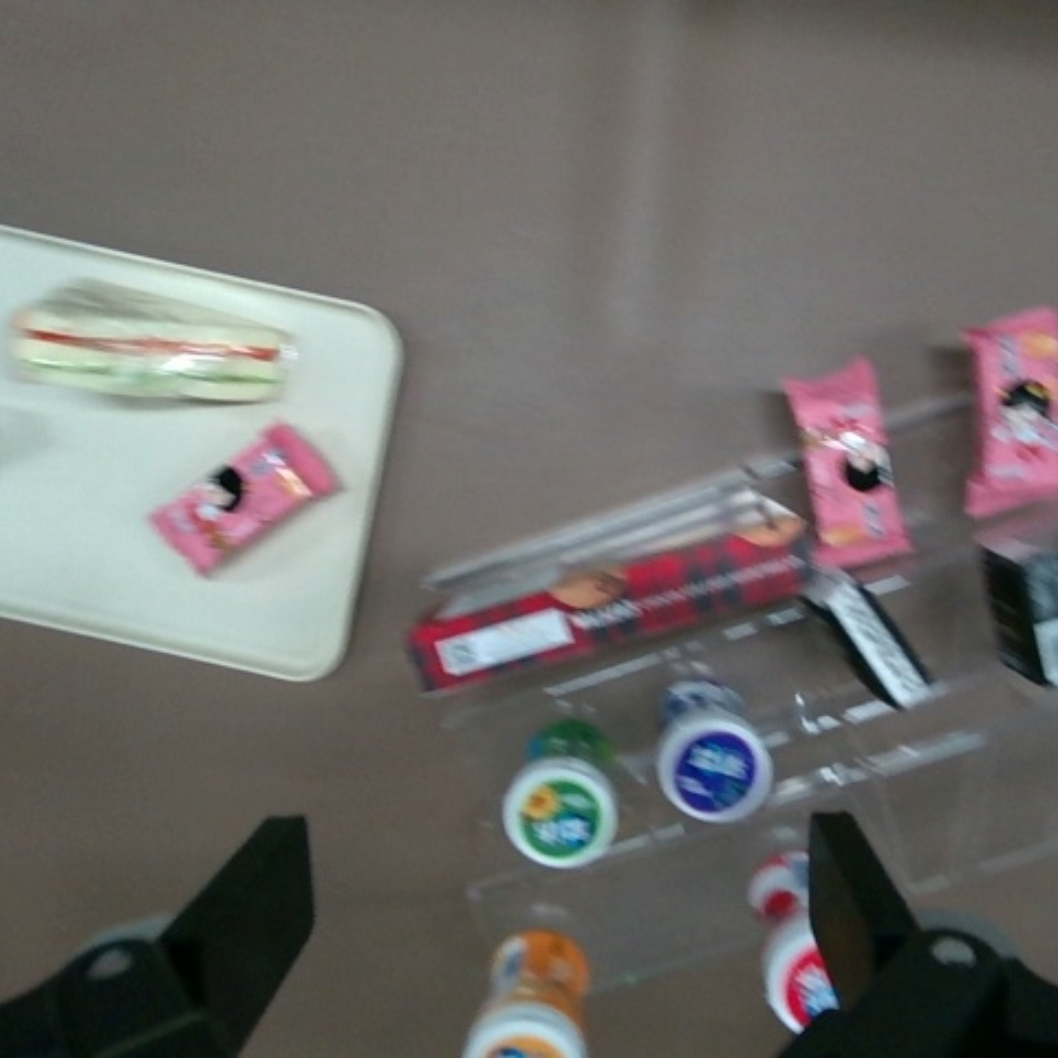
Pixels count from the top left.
A ruler laid along the sandwich would read about 17.8 centimeters.
In reality, the sandwich is 7.1 centimeters wide.
The camera is separated from the cream-beige tray by 60.0 centimeters.
